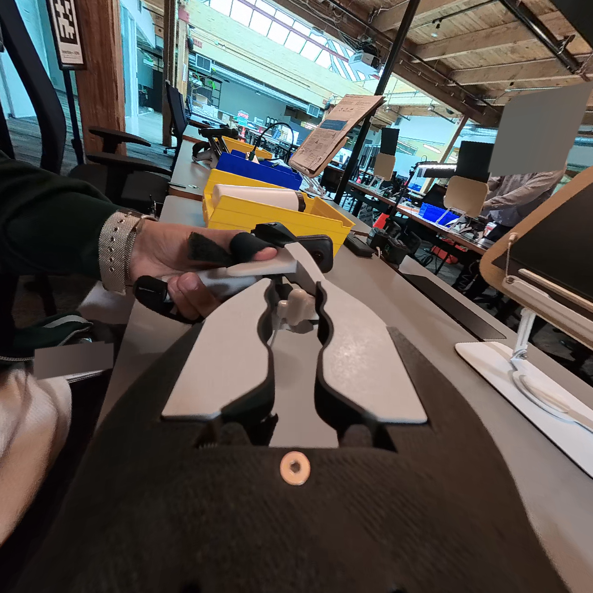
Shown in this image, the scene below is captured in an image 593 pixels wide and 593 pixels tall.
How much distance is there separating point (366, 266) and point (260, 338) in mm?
600

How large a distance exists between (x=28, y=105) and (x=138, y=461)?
6.099 m

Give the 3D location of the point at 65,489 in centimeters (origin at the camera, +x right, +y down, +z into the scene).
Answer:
(-18.1, 15.1, 19.4)

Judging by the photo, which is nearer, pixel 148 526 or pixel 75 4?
pixel 148 526

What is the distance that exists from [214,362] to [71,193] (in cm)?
26.5

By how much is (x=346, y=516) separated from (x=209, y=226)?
0.458m

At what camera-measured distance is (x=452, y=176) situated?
1.876 m

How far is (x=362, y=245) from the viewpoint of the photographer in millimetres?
708

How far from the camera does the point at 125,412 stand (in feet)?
0.210

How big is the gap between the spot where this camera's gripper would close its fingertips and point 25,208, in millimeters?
262

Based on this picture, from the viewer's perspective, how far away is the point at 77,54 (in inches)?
44.69

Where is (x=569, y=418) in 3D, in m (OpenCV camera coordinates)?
(0.377, 0.169, 0.344)

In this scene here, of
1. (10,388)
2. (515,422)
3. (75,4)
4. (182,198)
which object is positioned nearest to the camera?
(10,388)

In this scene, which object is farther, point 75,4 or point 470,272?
point 470,272

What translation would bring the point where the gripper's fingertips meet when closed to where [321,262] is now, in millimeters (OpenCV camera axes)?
(29, -32, 145)

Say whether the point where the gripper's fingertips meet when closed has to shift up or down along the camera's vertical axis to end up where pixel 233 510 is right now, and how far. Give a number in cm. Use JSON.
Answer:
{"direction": "down", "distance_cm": 4.5}

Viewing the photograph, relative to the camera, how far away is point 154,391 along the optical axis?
0.228 feet

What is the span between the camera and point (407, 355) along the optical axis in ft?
0.272

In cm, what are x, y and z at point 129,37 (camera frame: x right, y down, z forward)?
(-303.1, -468.8, 450.9)

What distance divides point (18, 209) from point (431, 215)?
247.6cm

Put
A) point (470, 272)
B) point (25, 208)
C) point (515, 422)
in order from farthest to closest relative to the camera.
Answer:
point (470, 272) → point (515, 422) → point (25, 208)

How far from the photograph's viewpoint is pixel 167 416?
0.063 meters

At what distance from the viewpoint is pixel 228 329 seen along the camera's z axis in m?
0.092

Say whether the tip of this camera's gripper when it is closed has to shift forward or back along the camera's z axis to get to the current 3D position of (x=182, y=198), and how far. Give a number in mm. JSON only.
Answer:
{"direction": "forward", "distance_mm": 502}

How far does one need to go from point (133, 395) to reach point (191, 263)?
0.160m

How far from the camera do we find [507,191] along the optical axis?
6.112ft

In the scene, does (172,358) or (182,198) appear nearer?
(172,358)
